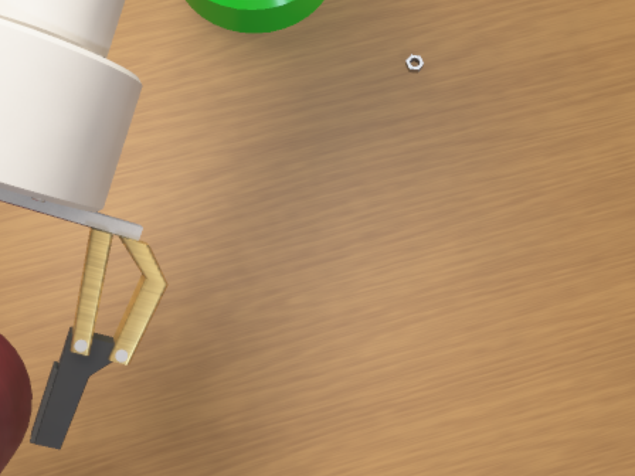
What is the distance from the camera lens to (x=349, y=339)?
0.498 metres

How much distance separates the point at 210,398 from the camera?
0.488 metres

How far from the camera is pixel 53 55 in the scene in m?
0.290

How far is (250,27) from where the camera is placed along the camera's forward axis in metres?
0.547

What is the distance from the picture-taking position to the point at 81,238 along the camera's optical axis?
0.516 metres

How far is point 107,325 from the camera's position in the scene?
0.501 metres

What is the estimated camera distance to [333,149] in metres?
0.533

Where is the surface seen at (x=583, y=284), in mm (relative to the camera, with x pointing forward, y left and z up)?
(508, -154, -27)

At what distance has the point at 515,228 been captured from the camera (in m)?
0.518

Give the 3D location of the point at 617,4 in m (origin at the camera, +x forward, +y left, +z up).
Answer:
(0.564, -0.194, 0.151)

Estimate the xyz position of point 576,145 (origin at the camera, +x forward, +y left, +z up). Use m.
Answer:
(0.534, -0.158, 0.057)

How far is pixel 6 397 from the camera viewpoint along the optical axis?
33.7 cm
